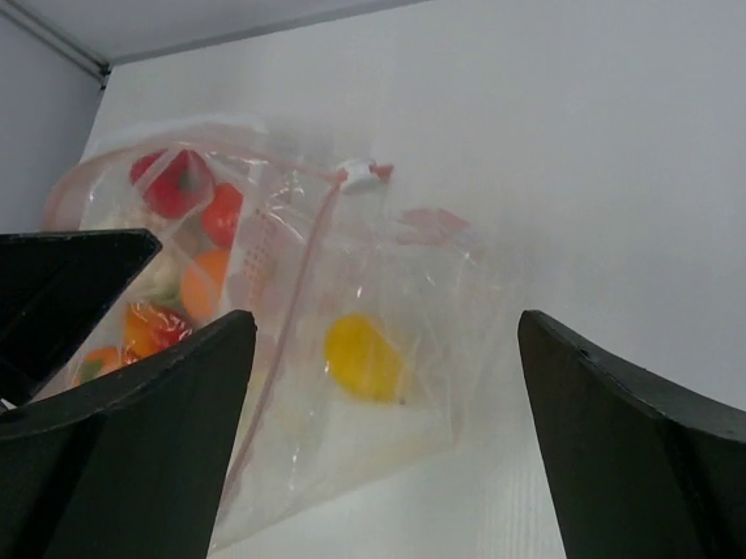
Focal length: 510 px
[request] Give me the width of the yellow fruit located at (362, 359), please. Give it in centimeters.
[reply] 5.5 cm
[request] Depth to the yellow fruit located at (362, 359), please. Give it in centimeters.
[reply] 43.6 cm
